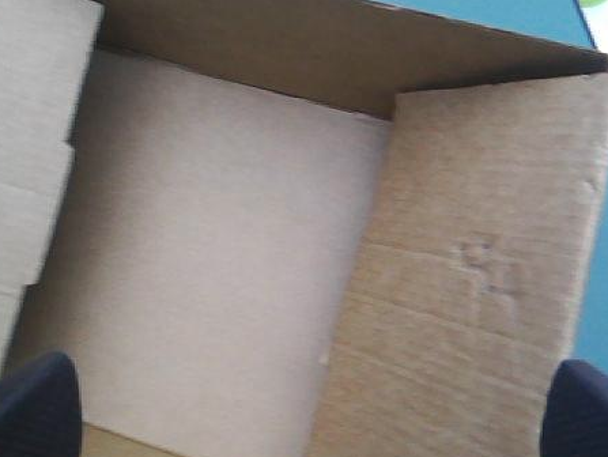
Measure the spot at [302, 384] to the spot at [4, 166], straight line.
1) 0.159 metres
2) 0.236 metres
1) 0.159 metres
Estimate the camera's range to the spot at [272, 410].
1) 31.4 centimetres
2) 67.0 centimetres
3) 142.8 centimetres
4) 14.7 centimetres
1) 31.4 centimetres
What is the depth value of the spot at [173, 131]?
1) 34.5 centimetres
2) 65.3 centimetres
1) 34.5 centimetres
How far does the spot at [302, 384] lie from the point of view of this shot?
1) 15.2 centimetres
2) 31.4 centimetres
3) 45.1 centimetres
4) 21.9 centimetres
2) 31.4 centimetres
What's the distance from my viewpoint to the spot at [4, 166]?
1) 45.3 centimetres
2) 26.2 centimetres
2) 26.2 centimetres
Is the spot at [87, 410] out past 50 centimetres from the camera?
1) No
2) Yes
1) No
